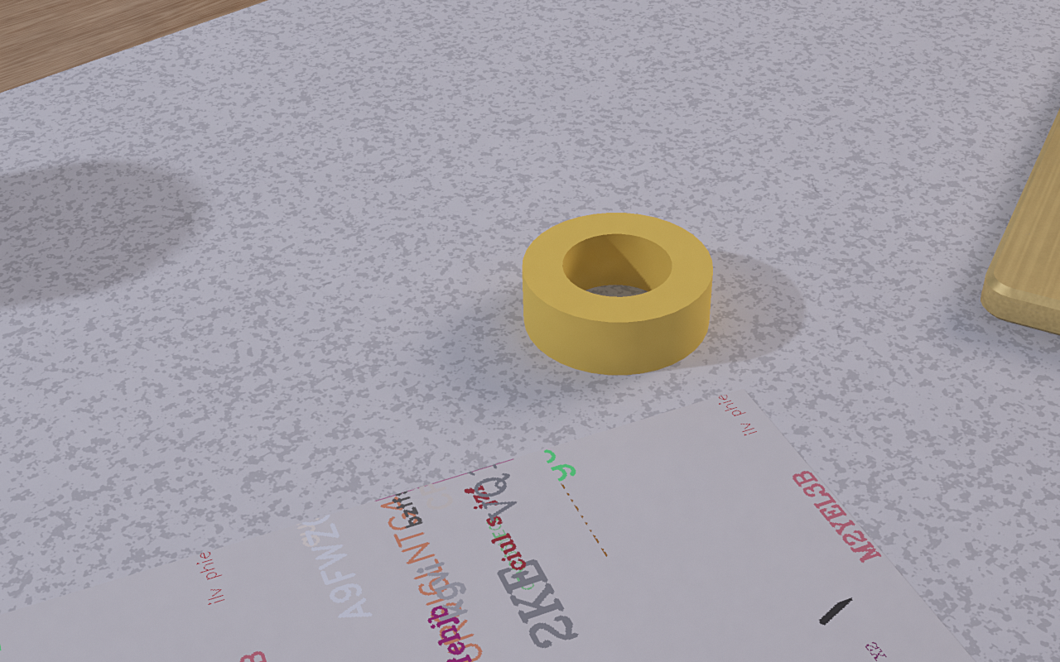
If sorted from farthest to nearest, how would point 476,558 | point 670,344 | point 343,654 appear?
point 670,344 > point 476,558 > point 343,654

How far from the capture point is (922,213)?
0.44m

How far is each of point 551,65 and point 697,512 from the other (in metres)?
0.25

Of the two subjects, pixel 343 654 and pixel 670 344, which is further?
pixel 670 344

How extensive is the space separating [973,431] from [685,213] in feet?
0.42

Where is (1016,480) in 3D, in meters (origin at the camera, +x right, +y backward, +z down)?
(0.125, -0.341, 0.038)

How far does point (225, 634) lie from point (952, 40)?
1.260 feet

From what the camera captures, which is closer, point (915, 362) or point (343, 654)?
point (343, 654)

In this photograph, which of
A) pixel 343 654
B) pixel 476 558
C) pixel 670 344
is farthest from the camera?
pixel 670 344

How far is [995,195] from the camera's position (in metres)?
0.45

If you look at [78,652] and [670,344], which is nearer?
[78,652]

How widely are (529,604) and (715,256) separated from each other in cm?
15.4

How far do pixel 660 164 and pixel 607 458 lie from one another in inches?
5.99

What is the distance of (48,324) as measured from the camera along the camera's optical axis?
40.3cm

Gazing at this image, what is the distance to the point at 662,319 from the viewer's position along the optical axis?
369mm

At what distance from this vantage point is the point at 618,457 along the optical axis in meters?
0.35

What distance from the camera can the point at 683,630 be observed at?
0.30 m

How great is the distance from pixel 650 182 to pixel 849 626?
197 mm

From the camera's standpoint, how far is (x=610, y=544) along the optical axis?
327 mm

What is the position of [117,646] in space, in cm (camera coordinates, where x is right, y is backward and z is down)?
(-9.5, -30.6, 7.2)

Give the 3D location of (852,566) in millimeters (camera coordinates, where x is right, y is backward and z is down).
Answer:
(77, -319, 57)

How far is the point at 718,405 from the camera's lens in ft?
1.20

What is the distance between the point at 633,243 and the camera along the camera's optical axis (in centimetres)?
40.2
